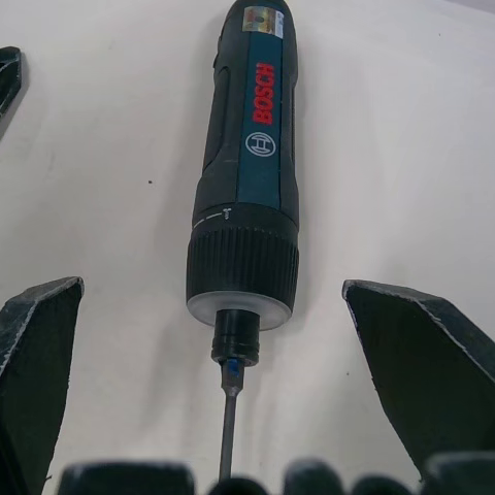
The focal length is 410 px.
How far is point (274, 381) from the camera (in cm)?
14.1
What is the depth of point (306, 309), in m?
0.155
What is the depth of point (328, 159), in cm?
19.1
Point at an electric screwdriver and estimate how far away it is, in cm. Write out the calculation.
Location: (245, 217)
Endpoints: (191, 239), (296, 239)
Apparent size = 296 - 191 = 105 px
Actual size ≈ 3.6 cm
Distance from the camera = focal length * actual size / apparent size = 410 * 3.6 / 105 = 14.1 cm
